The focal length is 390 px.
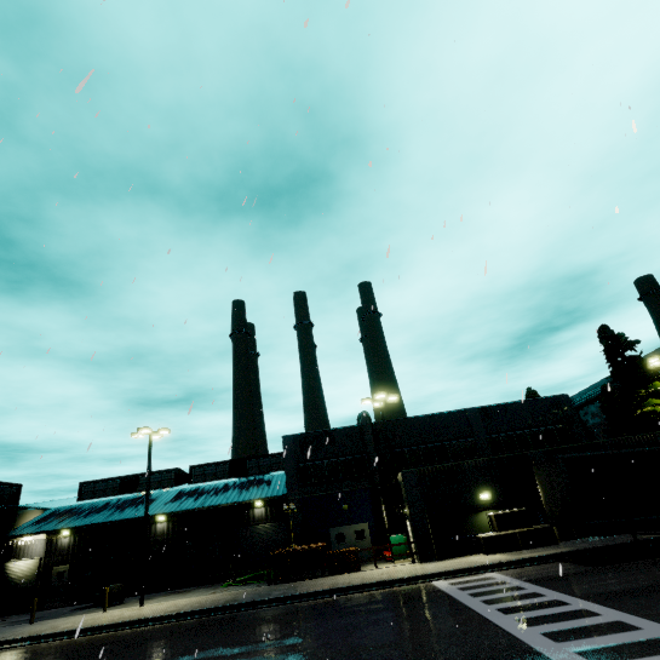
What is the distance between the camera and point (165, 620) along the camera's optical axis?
663 inches

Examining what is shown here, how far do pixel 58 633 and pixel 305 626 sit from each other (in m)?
12.8

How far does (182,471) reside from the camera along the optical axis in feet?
139

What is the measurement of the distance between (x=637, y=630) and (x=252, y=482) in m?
32.8

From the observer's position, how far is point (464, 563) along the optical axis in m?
19.0

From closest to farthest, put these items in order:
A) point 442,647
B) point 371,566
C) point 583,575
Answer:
point 442,647
point 583,575
point 371,566

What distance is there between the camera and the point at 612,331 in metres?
31.3

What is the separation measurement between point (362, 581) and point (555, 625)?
433 inches

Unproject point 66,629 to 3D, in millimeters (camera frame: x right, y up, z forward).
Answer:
(-12274, -14011, 17251)

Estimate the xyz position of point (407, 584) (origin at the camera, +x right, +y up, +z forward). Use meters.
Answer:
(3.43, -11.48, 17.04)

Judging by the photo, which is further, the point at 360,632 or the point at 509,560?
the point at 509,560

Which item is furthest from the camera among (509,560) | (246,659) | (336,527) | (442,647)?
(336,527)

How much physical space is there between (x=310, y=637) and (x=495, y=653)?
221 inches

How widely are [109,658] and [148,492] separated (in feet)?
40.2

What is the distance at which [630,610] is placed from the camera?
9.38 metres

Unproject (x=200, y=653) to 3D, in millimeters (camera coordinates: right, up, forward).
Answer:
(-3863, -9686, 11117)

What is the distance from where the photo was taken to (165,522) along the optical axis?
36.5 metres

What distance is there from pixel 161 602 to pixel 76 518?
16.9 meters

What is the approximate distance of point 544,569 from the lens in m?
16.0

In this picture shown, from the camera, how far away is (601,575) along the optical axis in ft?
44.2

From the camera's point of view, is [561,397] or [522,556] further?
[561,397]

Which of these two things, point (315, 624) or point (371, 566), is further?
point (371, 566)

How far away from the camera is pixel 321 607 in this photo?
1512cm
